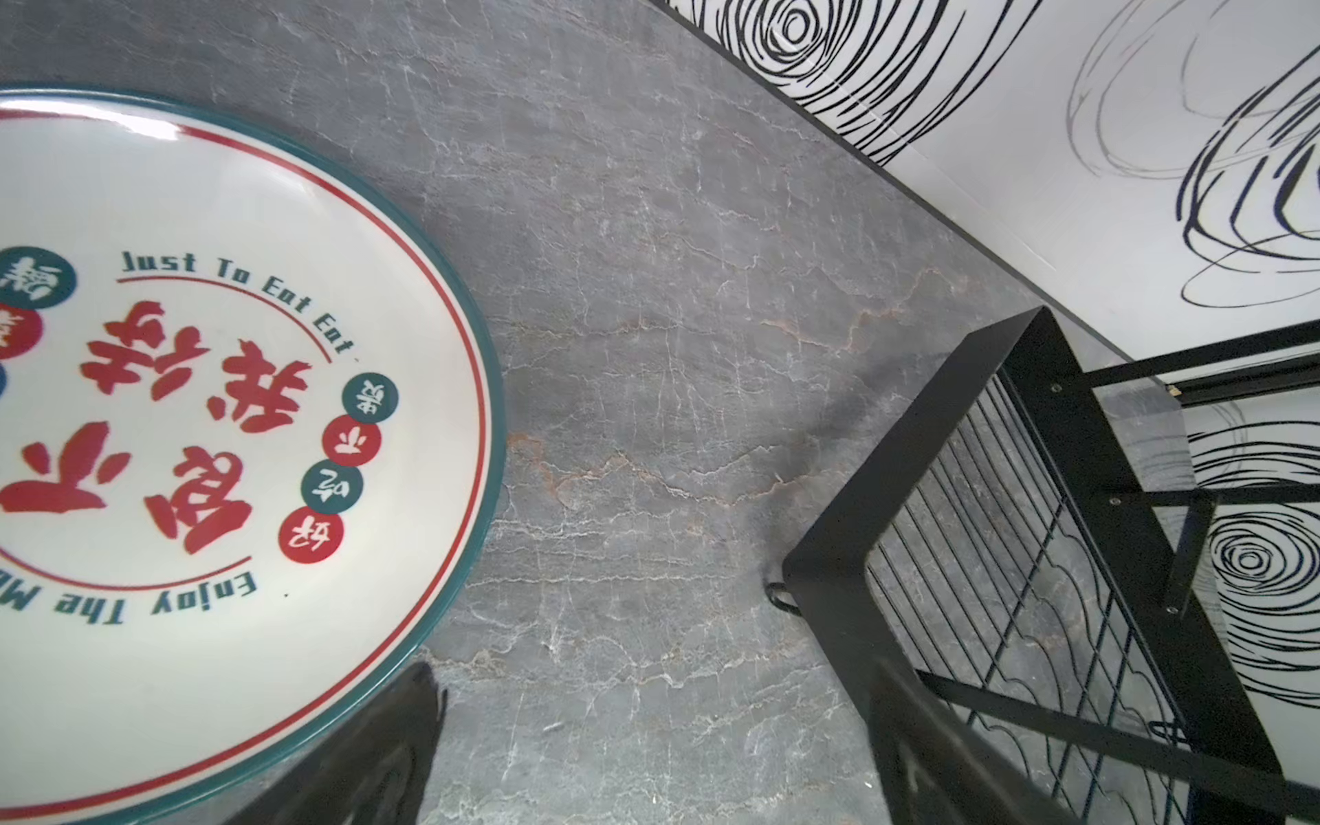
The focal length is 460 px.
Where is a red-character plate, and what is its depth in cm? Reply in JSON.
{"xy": [254, 425], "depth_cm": 16.1}
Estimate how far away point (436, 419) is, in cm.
18.3
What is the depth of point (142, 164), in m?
0.154
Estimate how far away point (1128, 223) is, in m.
0.447
